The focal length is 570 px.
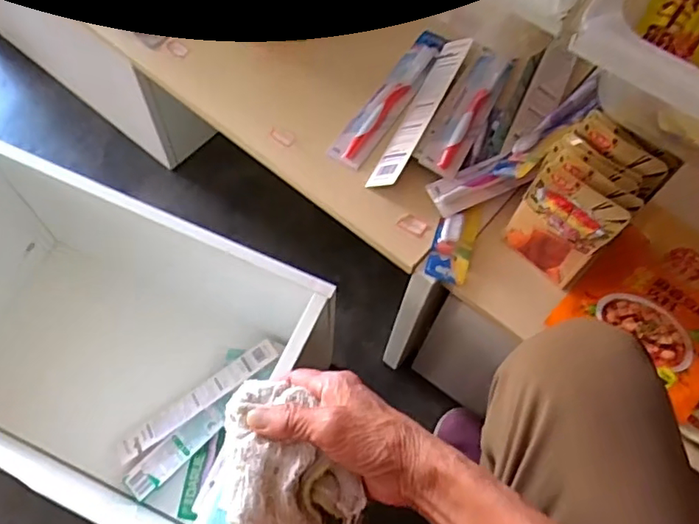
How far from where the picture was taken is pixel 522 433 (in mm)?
370

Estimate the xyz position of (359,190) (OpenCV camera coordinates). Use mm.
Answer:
(10, -76, 606)

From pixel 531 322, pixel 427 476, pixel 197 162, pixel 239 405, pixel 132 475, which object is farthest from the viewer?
pixel 197 162

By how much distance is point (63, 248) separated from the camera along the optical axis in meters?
0.877

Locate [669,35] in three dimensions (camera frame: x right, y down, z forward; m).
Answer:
(0.227, -0.160, 0.405)

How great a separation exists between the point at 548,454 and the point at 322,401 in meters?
0.145

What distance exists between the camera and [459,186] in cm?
58.9

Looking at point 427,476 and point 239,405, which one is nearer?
point 427,476

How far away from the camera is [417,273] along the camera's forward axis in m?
0.577

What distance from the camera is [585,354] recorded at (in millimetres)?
368

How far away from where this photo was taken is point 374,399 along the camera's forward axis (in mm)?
368

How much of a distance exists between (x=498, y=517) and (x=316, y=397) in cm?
13.5

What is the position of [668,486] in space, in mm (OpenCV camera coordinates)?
(185, 130, 332)

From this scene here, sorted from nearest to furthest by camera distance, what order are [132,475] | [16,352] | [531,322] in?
[531,322]
[132,475]
[16,352]

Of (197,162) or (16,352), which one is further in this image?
(197,162)

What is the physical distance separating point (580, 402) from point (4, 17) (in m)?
1.208

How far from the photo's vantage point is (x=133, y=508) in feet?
2.322

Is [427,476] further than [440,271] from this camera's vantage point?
No

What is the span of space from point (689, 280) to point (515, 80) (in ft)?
0.937

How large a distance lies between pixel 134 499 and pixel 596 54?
69.9cm

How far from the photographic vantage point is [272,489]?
35.3 centimetres

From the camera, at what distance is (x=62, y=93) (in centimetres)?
106.5

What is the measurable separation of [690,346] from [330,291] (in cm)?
35.3
